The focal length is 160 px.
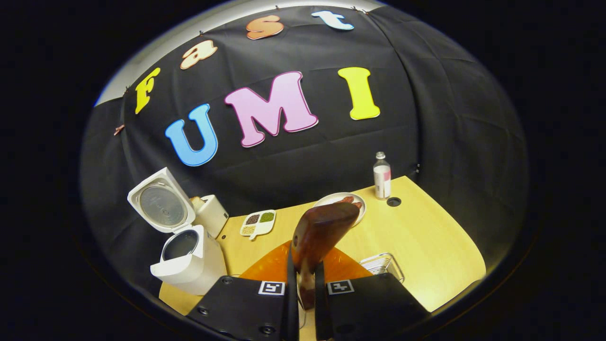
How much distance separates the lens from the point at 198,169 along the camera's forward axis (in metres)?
0.652

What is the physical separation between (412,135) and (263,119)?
802 millimetres

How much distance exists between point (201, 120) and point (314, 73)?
0.573 m

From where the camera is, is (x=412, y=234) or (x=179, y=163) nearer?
(x=412, y=234)

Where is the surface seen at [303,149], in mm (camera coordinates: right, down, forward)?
(-3, -124, 672)

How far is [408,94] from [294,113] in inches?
26.01

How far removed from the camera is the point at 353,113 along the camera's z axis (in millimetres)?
625

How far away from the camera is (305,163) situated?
2.291ft

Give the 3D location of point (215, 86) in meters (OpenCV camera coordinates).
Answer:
(-0.416, -0.463, 0.503)

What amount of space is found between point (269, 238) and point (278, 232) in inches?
1.67

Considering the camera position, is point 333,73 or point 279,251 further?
point 333,73

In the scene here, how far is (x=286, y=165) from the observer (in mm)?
693

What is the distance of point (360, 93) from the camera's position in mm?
585

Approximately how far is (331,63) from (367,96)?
0.826 ft

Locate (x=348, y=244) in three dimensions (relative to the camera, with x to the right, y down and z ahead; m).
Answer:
(0.129, 0.233, 0.387)

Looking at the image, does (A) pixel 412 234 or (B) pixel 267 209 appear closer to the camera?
(A) pixel 412 234

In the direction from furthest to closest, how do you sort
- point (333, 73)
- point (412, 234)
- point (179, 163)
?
point (179, 163) > point (333, 73) > point (412, 234)

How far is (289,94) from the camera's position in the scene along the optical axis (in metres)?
0.569

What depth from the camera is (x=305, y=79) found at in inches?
21.52

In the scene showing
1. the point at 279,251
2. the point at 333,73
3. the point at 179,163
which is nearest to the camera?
the point at 279,251

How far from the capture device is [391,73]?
538 mm

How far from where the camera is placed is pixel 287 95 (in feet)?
1.871

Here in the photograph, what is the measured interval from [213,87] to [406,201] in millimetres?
980
